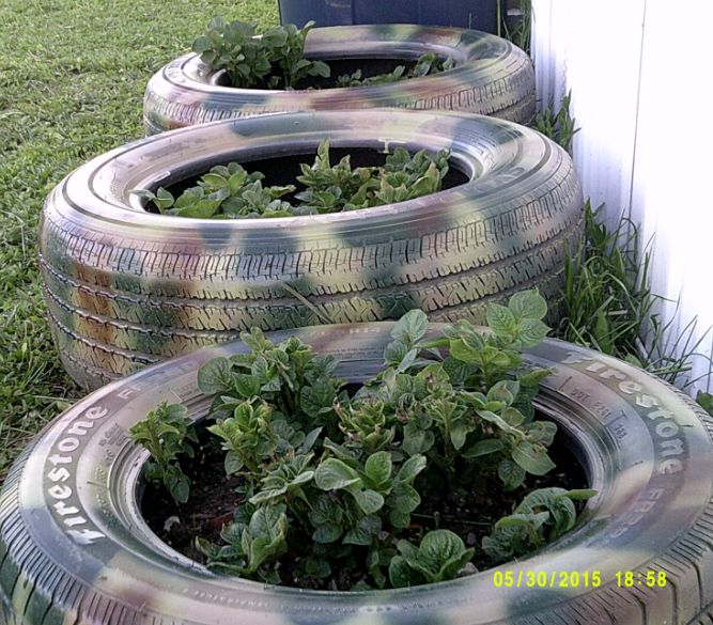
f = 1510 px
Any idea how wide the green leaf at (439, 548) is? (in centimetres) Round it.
Close to 4cm.
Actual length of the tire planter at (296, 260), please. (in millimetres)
Best guess, 651mm.
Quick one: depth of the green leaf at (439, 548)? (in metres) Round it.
Close to 1.31m.
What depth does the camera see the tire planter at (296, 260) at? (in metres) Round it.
Maybe 1.74m.
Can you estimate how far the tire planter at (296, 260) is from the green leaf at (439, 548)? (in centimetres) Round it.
It comes to 53cm.
